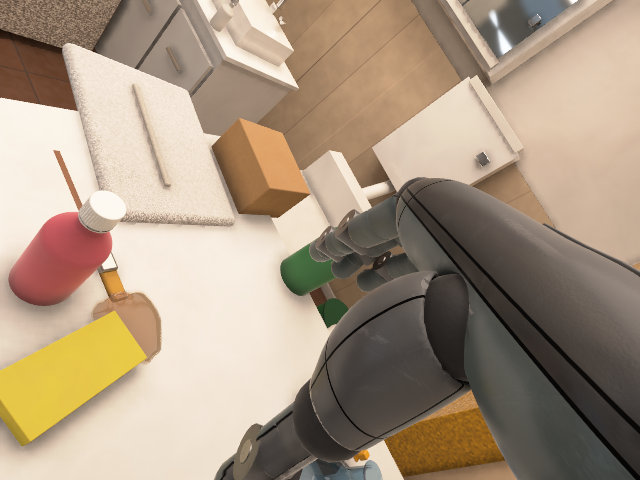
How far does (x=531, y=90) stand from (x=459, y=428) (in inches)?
63.24

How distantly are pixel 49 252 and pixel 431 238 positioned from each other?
1.205 feet

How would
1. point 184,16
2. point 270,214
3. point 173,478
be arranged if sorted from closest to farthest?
point 173,478, point 270,214, point 184,16

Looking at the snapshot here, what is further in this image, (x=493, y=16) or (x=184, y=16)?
(x=493, y=16)

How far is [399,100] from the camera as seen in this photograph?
200.9 centimetres

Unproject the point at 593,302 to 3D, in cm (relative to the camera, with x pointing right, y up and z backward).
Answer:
(4.7, -1.1, -6.2)

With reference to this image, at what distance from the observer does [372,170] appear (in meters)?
2.14

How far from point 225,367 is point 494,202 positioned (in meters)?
0.51

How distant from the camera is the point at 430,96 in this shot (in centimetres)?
192.5

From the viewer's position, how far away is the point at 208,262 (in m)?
0.61

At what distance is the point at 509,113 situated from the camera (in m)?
1.76

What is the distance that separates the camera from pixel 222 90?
1561 mm

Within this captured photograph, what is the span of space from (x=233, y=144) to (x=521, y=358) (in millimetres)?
734

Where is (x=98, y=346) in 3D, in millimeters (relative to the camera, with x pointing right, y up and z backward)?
(-248, -119, -398)

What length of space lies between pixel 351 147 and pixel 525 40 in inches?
39.20

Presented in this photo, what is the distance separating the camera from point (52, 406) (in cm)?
34.3

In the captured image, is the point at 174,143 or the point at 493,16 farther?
the point at 493,16

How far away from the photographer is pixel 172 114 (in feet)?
2.28

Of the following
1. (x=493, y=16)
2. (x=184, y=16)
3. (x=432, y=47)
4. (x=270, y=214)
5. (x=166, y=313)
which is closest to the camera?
(x=166, y=313)

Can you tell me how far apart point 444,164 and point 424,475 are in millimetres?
1342

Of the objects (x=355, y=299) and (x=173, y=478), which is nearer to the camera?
(x=173, y=478)

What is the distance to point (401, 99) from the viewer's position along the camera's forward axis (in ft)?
6.57

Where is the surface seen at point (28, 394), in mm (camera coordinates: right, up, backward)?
(-274, -145, -334)
